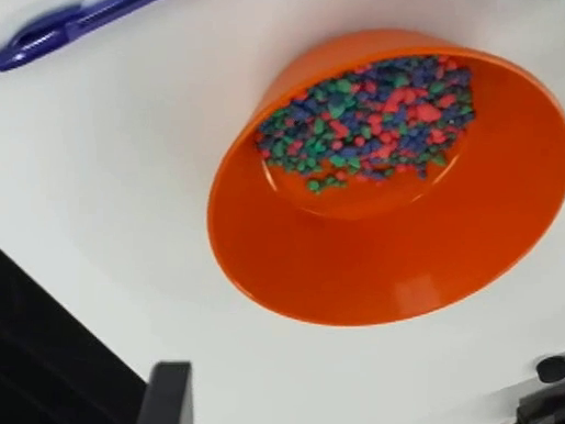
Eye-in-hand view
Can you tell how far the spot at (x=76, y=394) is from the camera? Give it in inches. Its depth is about 67.3 inches.
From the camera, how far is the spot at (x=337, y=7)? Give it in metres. 0.385 metres.
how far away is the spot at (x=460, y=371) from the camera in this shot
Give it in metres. Depth: 0.614 metres.
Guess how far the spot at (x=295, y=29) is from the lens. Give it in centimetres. Roughly 38.9 centimetres from the viewpoint.
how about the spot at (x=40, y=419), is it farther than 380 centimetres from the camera no
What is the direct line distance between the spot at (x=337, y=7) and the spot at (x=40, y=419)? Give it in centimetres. Approximately 157.7 centimetres.
